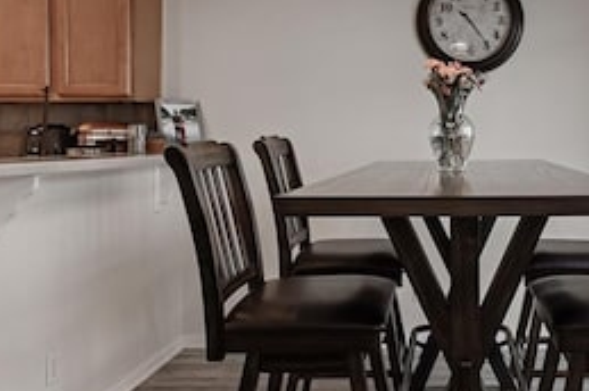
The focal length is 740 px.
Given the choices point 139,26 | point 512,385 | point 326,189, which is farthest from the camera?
point 139,26

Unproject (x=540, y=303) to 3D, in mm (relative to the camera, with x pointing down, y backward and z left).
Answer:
(297, -1967, -671)

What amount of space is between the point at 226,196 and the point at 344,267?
29.6 inches

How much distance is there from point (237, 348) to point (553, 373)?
1.03 m

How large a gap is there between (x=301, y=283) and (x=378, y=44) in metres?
2.27

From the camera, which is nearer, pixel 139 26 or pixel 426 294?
pixel 426 294

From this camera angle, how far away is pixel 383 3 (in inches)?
159

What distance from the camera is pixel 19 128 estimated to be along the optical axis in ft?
14.9

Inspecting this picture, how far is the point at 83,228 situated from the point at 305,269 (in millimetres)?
1058

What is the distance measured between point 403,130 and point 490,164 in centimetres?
129

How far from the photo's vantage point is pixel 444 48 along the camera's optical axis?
13.0 ft

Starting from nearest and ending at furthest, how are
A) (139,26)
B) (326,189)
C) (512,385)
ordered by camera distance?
(326,189) → (512,385) → (139,26)

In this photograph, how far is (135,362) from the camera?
380 centimetres

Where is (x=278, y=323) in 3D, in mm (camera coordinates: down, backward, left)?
(301, -1836, 25)

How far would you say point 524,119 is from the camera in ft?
12.9

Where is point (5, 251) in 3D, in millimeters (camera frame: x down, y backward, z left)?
(173, -2739, 926)

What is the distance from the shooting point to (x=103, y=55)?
13.2 ft

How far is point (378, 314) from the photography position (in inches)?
72.4

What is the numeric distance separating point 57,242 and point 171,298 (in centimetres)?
130

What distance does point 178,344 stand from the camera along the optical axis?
4.36m

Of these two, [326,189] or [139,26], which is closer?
[326,189]

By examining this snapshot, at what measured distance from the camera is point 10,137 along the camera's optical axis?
454 cm

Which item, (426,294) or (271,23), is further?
(271,23)
